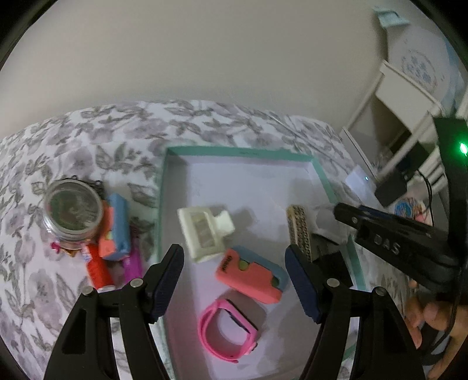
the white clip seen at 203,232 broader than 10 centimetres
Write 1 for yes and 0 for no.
0

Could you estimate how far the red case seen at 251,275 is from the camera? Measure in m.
0.160 metres

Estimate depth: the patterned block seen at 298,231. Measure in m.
0.204 metres

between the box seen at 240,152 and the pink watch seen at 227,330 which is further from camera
the box

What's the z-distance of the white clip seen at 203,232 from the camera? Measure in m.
0.167 metres

